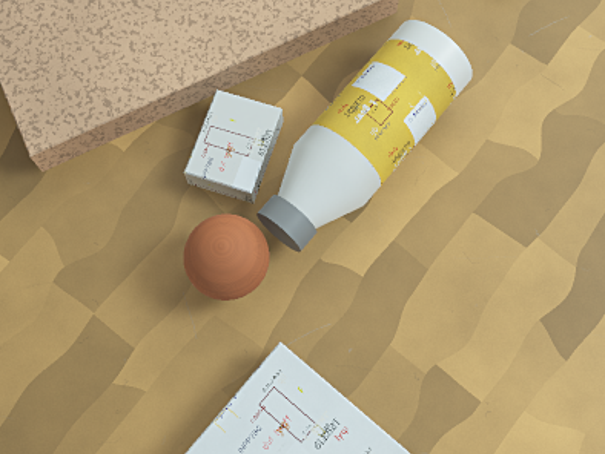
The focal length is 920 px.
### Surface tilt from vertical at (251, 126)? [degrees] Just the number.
90

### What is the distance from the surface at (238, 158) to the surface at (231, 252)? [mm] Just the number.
63

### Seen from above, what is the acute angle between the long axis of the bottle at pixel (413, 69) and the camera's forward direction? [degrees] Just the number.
44

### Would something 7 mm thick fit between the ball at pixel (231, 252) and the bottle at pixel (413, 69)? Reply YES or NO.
NO

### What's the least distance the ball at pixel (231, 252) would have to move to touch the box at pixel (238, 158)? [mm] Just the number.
15

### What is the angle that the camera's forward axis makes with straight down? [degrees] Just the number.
16

